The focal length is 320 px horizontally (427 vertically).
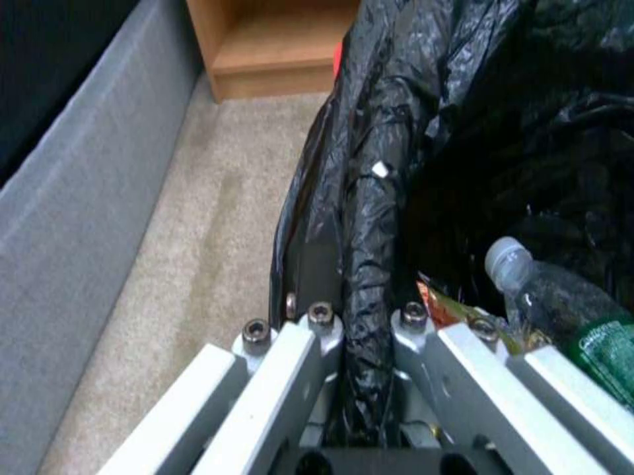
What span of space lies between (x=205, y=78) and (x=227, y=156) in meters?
0.272

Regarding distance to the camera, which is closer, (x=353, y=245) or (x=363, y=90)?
(x=353, y=245)

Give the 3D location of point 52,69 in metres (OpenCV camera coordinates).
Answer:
(-0.375, -0.179, 0.451)

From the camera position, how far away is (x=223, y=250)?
0.547m

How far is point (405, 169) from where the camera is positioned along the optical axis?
0.380ft

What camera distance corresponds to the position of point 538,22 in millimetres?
149

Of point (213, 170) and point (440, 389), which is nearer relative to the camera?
point (440, 389)

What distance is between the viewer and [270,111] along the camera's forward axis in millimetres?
738

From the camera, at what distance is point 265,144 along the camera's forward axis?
0.678 meters

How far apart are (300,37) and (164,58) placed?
30.1 cm

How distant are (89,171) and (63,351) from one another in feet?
0.626

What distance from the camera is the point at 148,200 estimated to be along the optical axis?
23.24 inches

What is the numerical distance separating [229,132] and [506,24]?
25.65 inches

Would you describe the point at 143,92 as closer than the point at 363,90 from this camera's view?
No

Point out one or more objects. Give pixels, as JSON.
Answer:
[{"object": "clear bottle", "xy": [562, 317]}]

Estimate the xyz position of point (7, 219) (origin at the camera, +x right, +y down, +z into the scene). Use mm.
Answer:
(-358, -17, 369)

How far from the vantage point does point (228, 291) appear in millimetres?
504

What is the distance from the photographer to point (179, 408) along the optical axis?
0.070 meters
